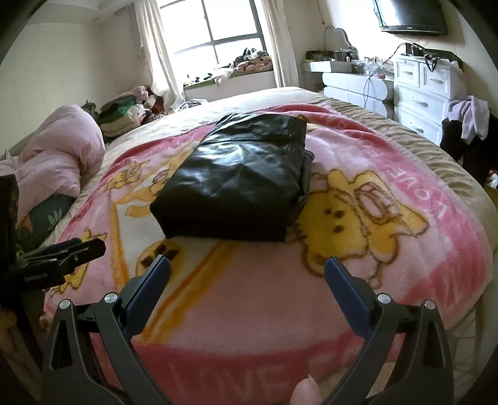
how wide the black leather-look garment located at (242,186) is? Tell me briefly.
Maybe 20.9 cm.
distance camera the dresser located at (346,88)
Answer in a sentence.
It's about 162.9 cm away.
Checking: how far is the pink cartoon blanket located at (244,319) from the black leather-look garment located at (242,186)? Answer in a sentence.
I get 14.5 cm.
